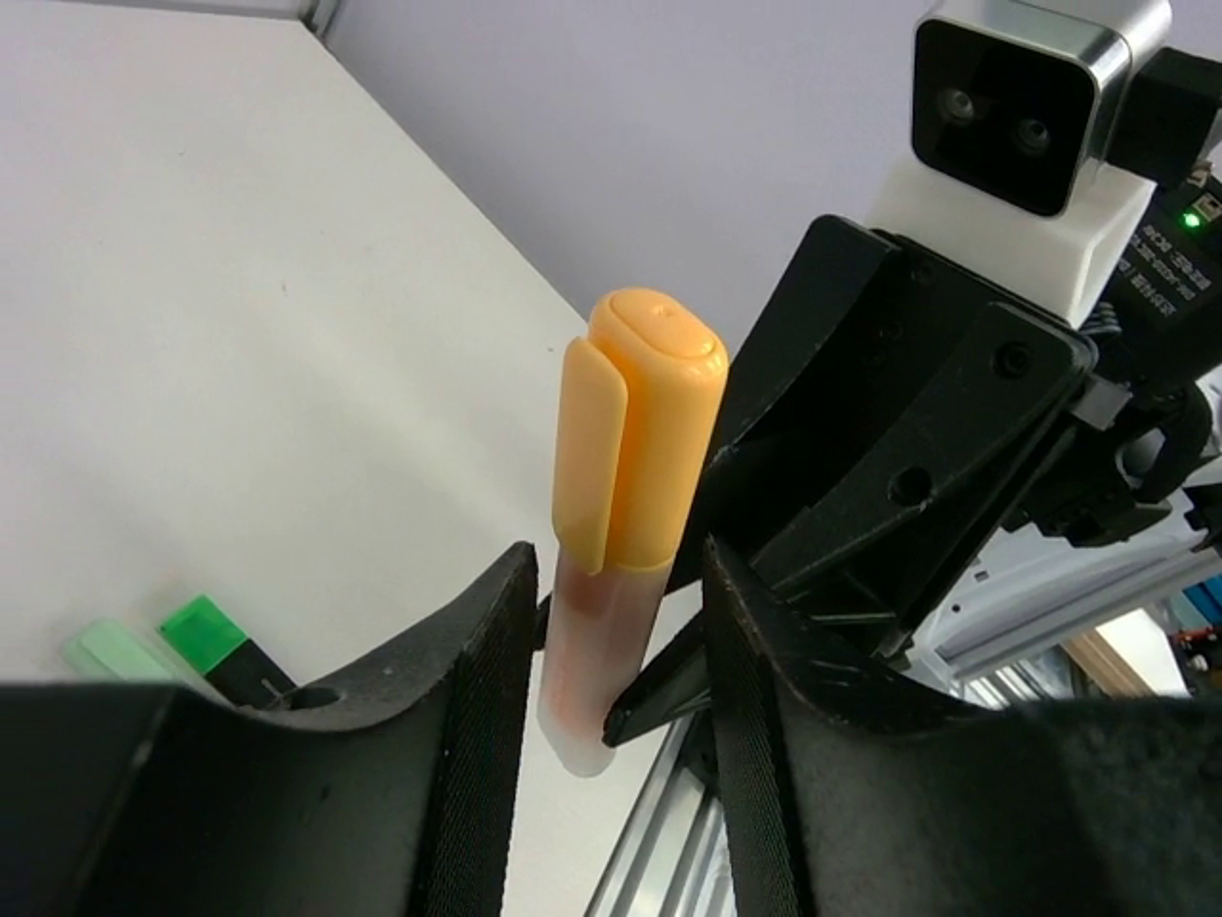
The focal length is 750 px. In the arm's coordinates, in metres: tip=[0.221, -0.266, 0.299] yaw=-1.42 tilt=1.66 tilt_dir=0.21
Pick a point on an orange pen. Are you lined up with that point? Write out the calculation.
Orange pen: pixel (642, 390)
Going straight down, the gripper lands at: (210, 909)
Gap right in the picture ~ -0.029 m, after correcting for the viewing angle (in raw pixels, the point is right of the landing spot)
Gap up in the picture ~ -0.016 m, after correcting for the viewing angle (in raw pixels, the point is above the landing spot)
Picture right, in the arm's axes = (cos(yaw), sin(yaw)) = (cos(-1.42), sin(-1.42)) = (0.150, -0.989)
Picture up, in the arm's axes = (-sin(yaw), cos(yaw)) = (0.989, 0.150)
Move = gap right * picture right + gap up * picture up = -0.029 * (0.150, -0.989) + (-0.016) * (0.989, 0.150) = (-0.020, 0.026) m
Target = tip + move = (0.221, -0.266) + (-0.020, 0.026) = (0.201, -0.240) m
Length of the move = sqrt((-0.020)**2 + 0.026**2) = 0.033 m
Lined up (within 0.02 m)? 0.033 >= 0.02, so no
